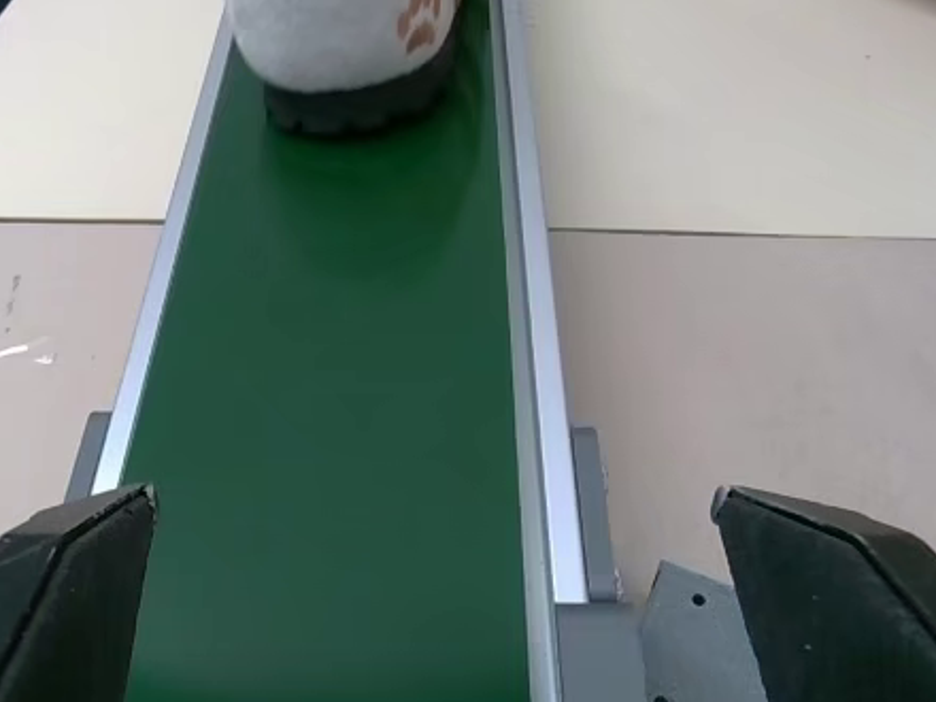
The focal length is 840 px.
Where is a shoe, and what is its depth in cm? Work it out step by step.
Pixel: (349, 41)
Edges: (239, 48), (452, 48)
Size in the image = 452 - 239 = 213 px
Real size ~ 5.6 cm
Depth = focal length * real size / size in the image = 840 * 5.6 / 213 = 22.1 cm
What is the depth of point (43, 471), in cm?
25.5
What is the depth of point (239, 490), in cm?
15.6
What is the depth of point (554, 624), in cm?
13.4
